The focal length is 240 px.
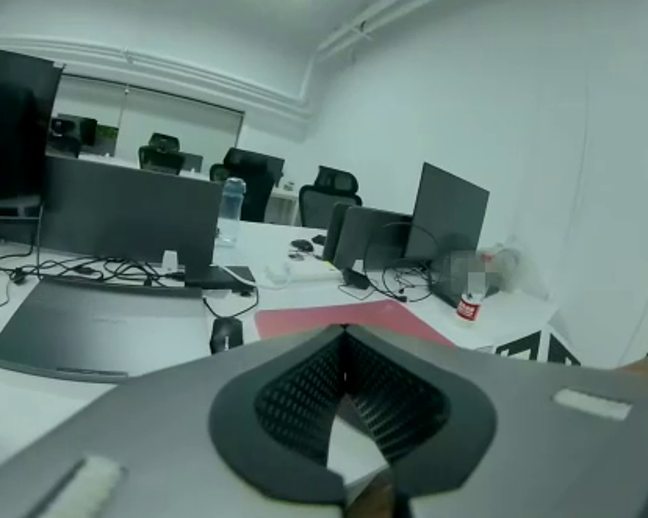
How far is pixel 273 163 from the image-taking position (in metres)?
3.402

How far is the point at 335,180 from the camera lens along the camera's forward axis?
1594 mm

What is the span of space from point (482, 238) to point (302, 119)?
340.5cm

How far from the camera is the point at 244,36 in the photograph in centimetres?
238.1

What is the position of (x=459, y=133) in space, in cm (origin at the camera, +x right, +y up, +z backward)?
(98.3, 87.2, -137.4)

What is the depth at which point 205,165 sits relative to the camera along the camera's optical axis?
3.309m

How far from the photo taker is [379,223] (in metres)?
0.859

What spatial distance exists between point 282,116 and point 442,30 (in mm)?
2673

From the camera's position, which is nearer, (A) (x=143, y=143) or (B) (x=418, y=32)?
(B) (x=418, y=32)

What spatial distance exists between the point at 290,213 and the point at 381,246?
3.260m

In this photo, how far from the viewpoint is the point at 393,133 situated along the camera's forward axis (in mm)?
1941

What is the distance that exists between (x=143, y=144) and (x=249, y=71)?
1.936 m

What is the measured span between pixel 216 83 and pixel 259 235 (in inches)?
105.93

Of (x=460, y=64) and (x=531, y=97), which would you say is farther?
(x=460, y=64)

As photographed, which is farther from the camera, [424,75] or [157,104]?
[157,104]

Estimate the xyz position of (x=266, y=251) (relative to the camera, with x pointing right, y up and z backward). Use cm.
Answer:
(-22.7, 2.8, -93.4)

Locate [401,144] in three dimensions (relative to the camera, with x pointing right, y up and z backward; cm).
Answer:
(69.7, 101.0, -186.6)

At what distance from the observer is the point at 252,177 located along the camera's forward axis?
1.904 meters

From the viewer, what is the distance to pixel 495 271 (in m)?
1.010

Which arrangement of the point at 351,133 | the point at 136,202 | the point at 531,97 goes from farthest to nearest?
1. the point at 351,133
2. the point at 531,97
3. the point at 136,202

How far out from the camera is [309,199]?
149.8cm

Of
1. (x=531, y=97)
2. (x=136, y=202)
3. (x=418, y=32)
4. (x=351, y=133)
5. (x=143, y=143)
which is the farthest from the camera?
(x=143, y=143)

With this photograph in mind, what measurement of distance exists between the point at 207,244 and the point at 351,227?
0.462 meters
